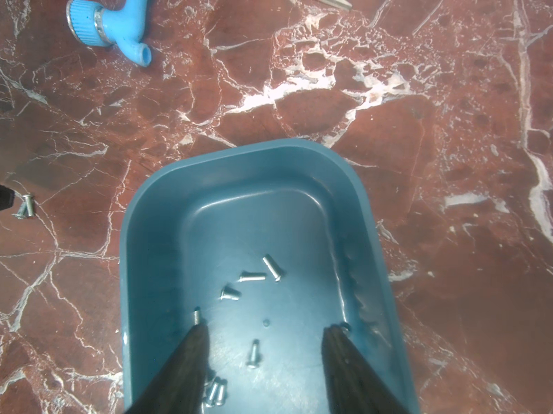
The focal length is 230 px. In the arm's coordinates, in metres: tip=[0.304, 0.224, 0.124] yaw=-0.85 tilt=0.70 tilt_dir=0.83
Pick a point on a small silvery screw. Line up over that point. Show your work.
Small silvery screw: at (254, 357)
Going straight down, the gripper lands at: (277, 298)
Offset right in the picture ≈ -0.020 m
Offset up in the picture ≈ -0.044 m
Picture right, in the arm's axes = (cos(yaw), sin(yaw)) = (cos(-0.85), sin(-0.85)) = (0.660, -0.751)
Picture up, in the arm's axes = (-sin(yaw), cos(yaw)) = (0.751, 0.660)
Move = offset right × picture right + offset up × picture up = -0.020 × (0.660, -0.751) + (-0.044) × (0.751, 0.660) = (-0.046, -0.014) m
Target = tip + move = (0.304, 0.224) + (-0.046, -0.014) = (0.258, 0.210) m
Distance to move = √((-0.046)² + (-0.014)²) = 0.048 m
Already lined up (within 0.02 m)? 0.048 ≥ 0.02, so no
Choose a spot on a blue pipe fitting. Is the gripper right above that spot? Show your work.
Blue pipe fitting: at (100, 26)
Going straight down, the gripper lands at: (277, 298)
Offset right in the picture ≈ -0.180 m
Offset up in the picture ≈ 0.248 m
Picture right, in the arm's axes = (cos(yaw), sin(yaw)) = (cos(-0.85), sin(-0.85)) = (0.660, -0.751)
Picture up, in the arm's axes = (-sin(yaw), cos(yaw)) = (0.751, 0.660)
Move = offset right × picture right + offset up × picture up = -0.180 × (0.660, -0.751) + 0.248 × (0.751, 0.660) = (0.067, 0.299) m
Target = tip + move = (0.304, 0.224) + (0.067, 0.299) = (0.371, 0.523) m
Distance to move = √(0.067² + 0.299²) = 0.306 m
Lined up (within 0.02 m)? 0.306 ≥ 0.02, so no
